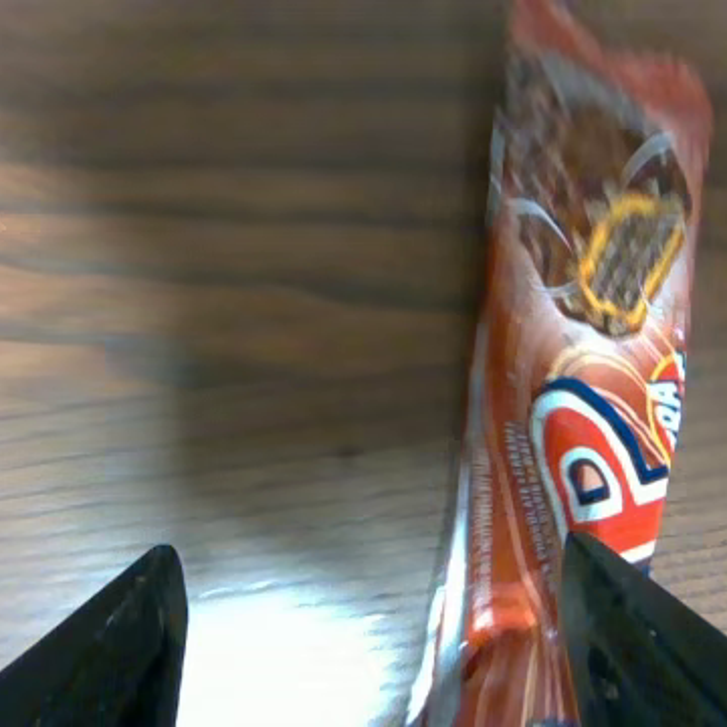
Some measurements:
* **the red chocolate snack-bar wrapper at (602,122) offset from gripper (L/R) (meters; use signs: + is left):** -0.048
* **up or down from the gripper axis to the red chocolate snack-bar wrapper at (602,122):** up
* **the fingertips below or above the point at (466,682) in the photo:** above
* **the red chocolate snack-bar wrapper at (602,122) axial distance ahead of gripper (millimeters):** 65
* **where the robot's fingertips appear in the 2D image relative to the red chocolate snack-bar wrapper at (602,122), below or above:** below
